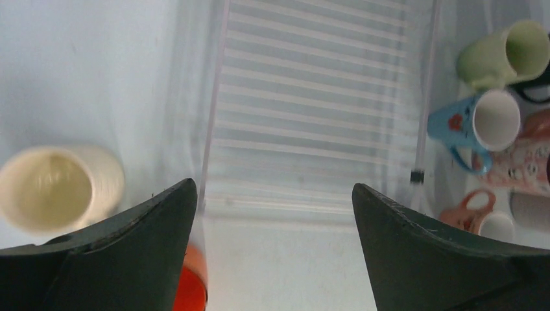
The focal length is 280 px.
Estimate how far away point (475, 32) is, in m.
0.498
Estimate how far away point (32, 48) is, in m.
0.352
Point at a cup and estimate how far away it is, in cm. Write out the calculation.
Position in the image: (493, 121)
Edge pixels: (456, 102), (504, 148)
Apparent size = √((504 - 456)² + (148 - 102)²) = 66 px
Actual size ≈ 8.9 cm
Distance = focal length · actual size / apparent size = 280 · 8.9 / 66 = 37.8 cm
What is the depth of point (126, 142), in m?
0.378
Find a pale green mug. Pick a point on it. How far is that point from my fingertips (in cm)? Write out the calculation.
Where the fingertips would meet: pixel (273, 189), depth ≈ 14.9 cm
Pale green mug: pixel (504, 59), depth ≈ 40.6 cm
Forward = object depth - fingertip depth = 40.6 - 14.9 = 25.7 cm
Right of the fingertips ≈ 33.7 cm
Down from the fingertips ≈ -16.0 cm
Straight-line distance = √(forward² + right² + down²) = √(25.7² + 33.7² + (-16.0)²) = 45.3 cm
